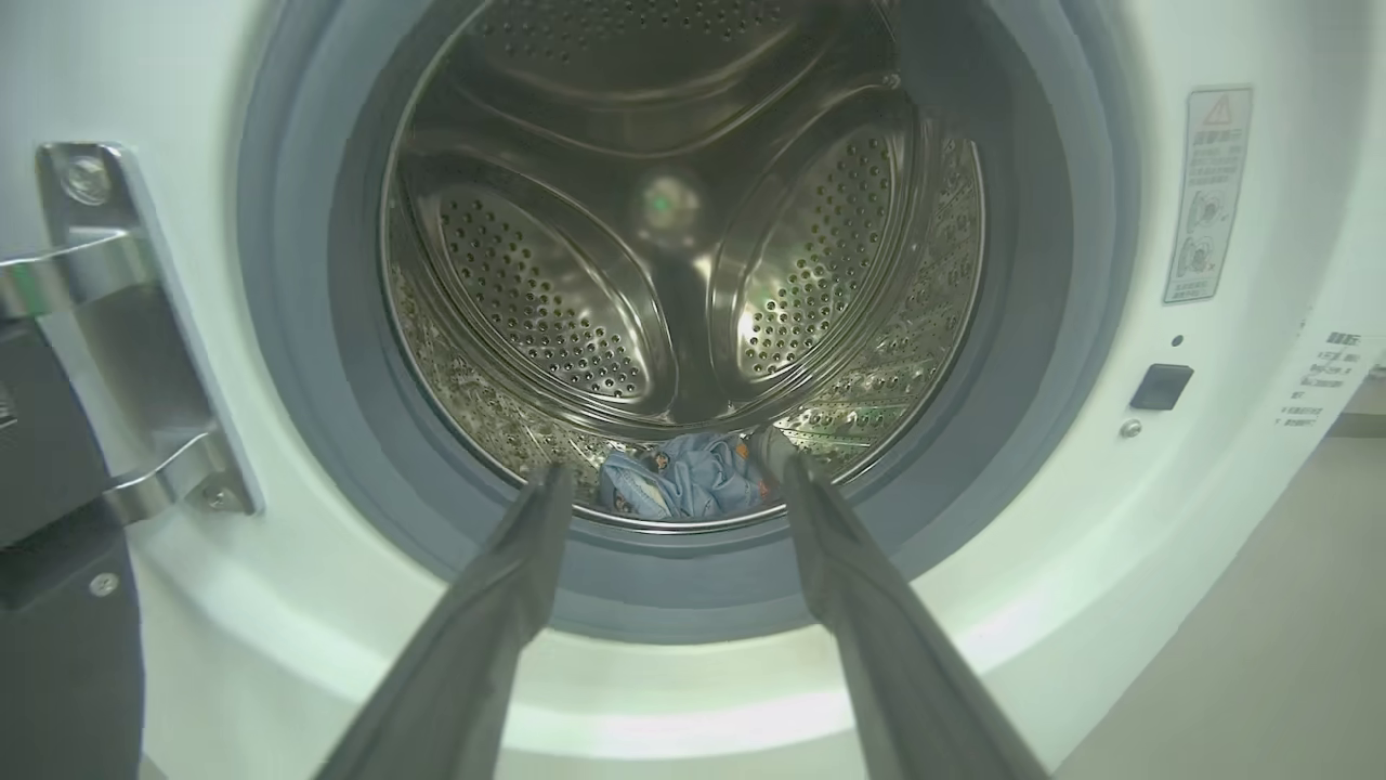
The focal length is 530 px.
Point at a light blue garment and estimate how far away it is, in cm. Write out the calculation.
Pixel: (695, 480)
Opposite edges: (600, 480), (758, 472)
Span in the image = sqrt((758 - 600)**2 + (480 - 472)**2) = 158 px
True span ~ 12.6 cm
Depth = focal length * true span / span in the image = 530 * 12.6 / 158 = 42.3 cm
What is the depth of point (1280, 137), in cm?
18.2
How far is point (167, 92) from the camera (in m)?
0.144
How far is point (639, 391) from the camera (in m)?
0.611
